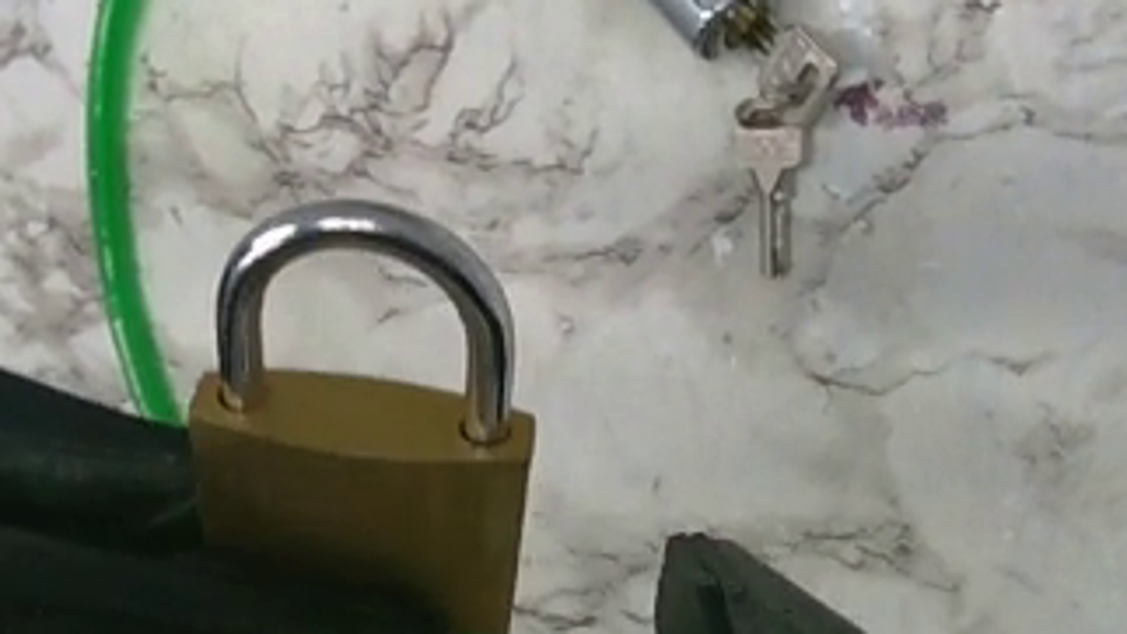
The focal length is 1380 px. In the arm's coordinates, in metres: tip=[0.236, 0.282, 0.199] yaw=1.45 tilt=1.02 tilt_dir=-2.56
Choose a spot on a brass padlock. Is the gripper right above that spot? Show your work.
Brass padlock: pixel (334, 474)
Where the gripper would land: (369, 569)
Offset right in the image ≈ 0.003 m
Offset up in the image ≈ 0.012 m
Image right, in the arm's axes = (cos(yaw), sin(yaw)) = (cos(1.45), sin(1.45)) = (0.121, 0.993)
Image up, in the arm's axes = (-sin(yaw), cos(yaw)) = (-0.993, 0.121)
Move = offset right * image right + offset up * image up = 0.003 * (0.121, 0.993) + 0.012 * (-0.993, 0.121) = (-0.012, 0.004) m
Target = tip + move = (0.236, 0.282) + (-0.012, 0.004) = (0.224, 0.286) m
Length of the move = sqrt((-0.012)^2 + 0.004^2) = 0.013 m
Lined up (within 0.02 m)? 0.013 < 0.02, so yes
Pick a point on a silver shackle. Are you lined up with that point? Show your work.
Silver shackle: pixel (341, 225)
Where the gripper would land: (369, 569)
Offset right in the image ≈ 0.007 m (measured parallel to the ground, though from here the point appears left of the landing spot)
Offset up in the image ≈ 0.038 m
Image right, in the arm's axes = (cos(yaw), sin(yaw)) = (cos(1.45), sin(1.45)) = (0.121, 0.993)
Image up, in the arm's axes = (-sin(yaw), cos(yaw)) = (-0.993, 0.121)
Move = offset right * image right + offset up * image up = 0.007 * (0.121, 0.993) + 0.038 * (-0.993, 0.121) = (-0.037, 0.012) m
Target = tip + move = (0.236, 0.282) + (-0.037, 0.012) = (0.199, 0.294) m
Length of the move = sqrt((-0.037)^2 + 0.012^2) = 0.039 m
Lined up (within 0.02 m)? 0.039 >= 0.02, so no
